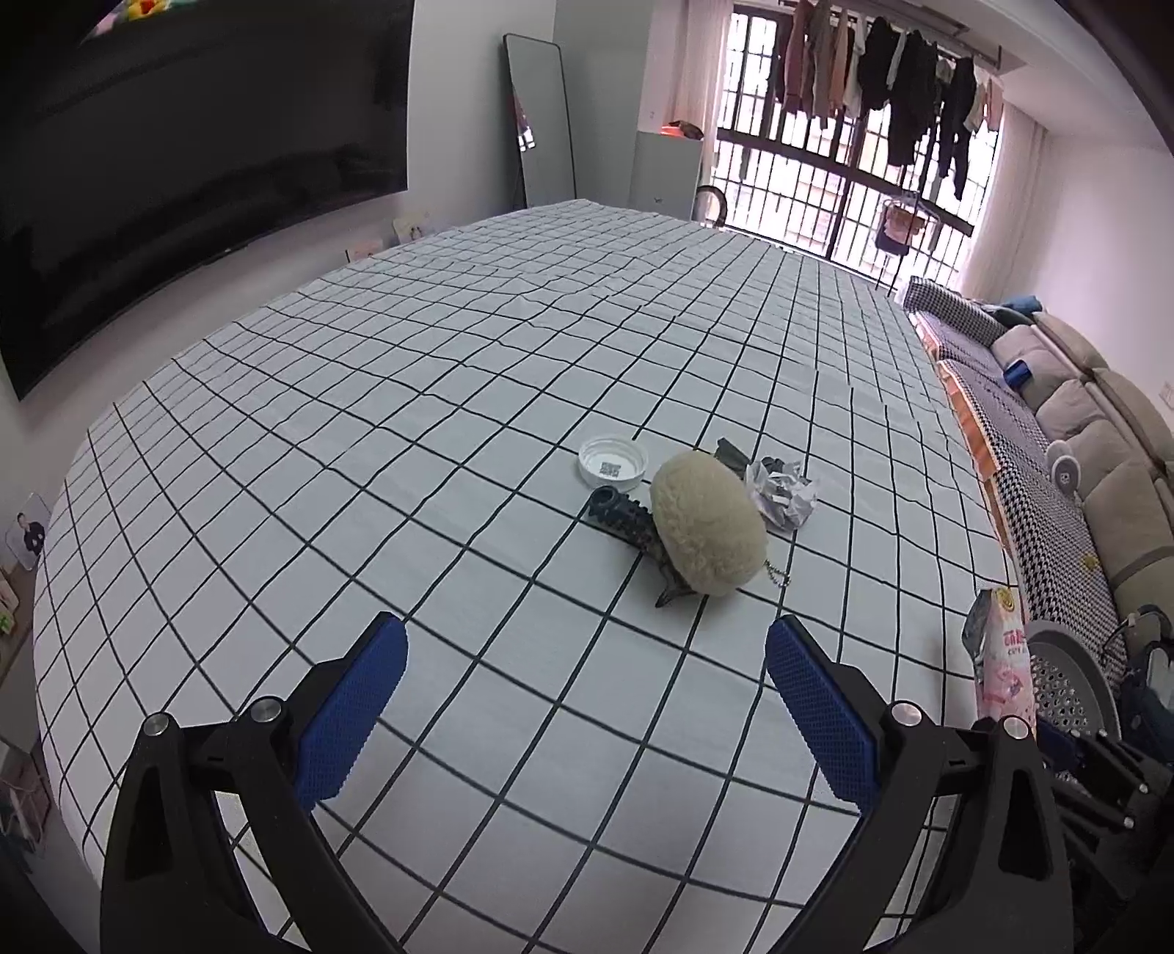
<question>Does the white lid fall short of being as far from the camera as the cream fuzzy ball?
A. no B. yes</question>
<answer>A</answer>
<question>First claim: the cream fuzzy ball is closer to the camera than the white lid. Second claim: the white lid is closer to the camera than the cream fuzzy ball. Which should be accepted, the second claim or the first claim?
A. the second claim B. the first claim</question>
<answer>B</answer>
